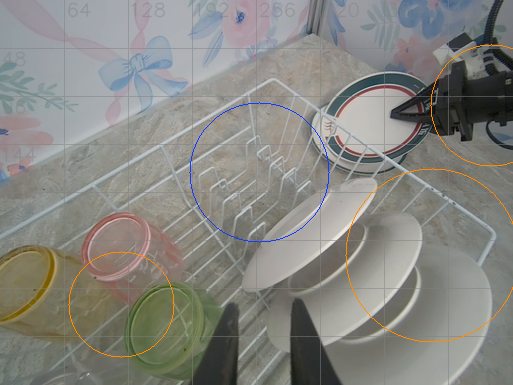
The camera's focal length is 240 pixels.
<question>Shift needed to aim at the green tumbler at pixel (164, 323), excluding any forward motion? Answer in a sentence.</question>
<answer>In the plane perpendicular to the gripper's axis, the tool must move to align with the green tumbler at pixel (164, 323) by 77 millimeters left and 101 millimeters down.</answer>
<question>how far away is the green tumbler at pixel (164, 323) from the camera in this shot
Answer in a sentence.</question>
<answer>The green tumbler at pixel (164, 323) has a depth from the camera of 196 millimeters.</answer>
